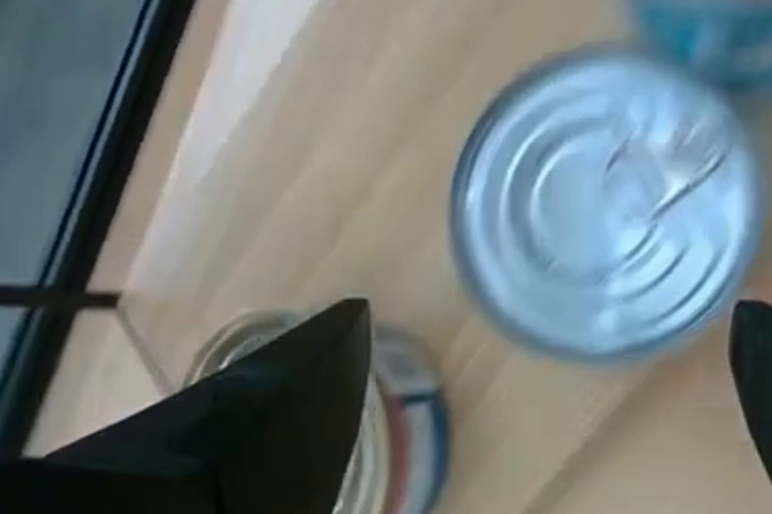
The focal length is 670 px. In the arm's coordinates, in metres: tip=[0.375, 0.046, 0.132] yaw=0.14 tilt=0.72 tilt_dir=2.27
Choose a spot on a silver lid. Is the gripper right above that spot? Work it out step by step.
Silver lid: pixel (609, 199)
Spot straight below the gripper: (619, 354)
Gap right in the picture ≈ -0.001 m
Gap up in the picture ≈ 0.037 m
Picture right, in the arm's axes = (cos(yaw), sin(yaw)) = (cos(0.14), sin(0.14)) = (0.990, 0.140)
Picture up, in the arm's axes = (-sin(yaw), cos(yaw)) = (-0.140, 0.990)
Move = gap right * picture right + gap up * picture up = -0.001 * (0.990, 0.140) + 0.037 * (-0.140, 0.990) = (-0.006, 0.036) m
New position = tip + move = (0.375, 0.046) + (-0.006, 0.036) = (0.369, 0.082) m
Length of the move = sqrt((-0.006)^2 + 0.036^2) = 0.036 m
Lined up (within 0.02 m)? 0.036 >= 0.02, so no
